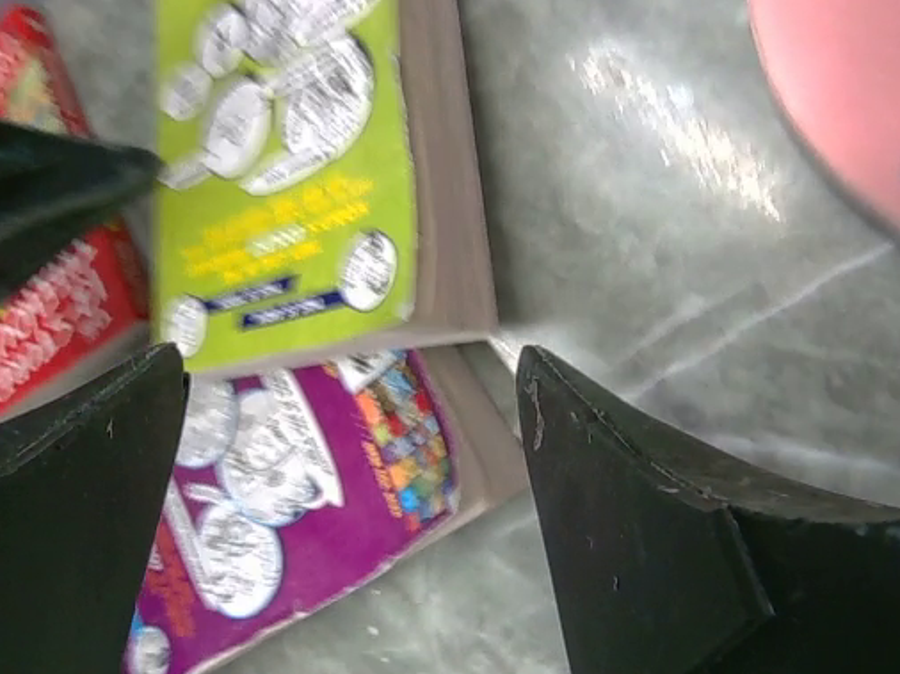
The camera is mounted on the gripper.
Prompt: Suppose I mirror this picture across its vertical axis. Would the red cover at 88,299 then appear on the right or left?
Response: Right

Prompt: If each object's y is its pixel distance from the top edge of the image, which is nearer zero, the green book at 321,226 or the purple book at 313,475?
Response: The green book

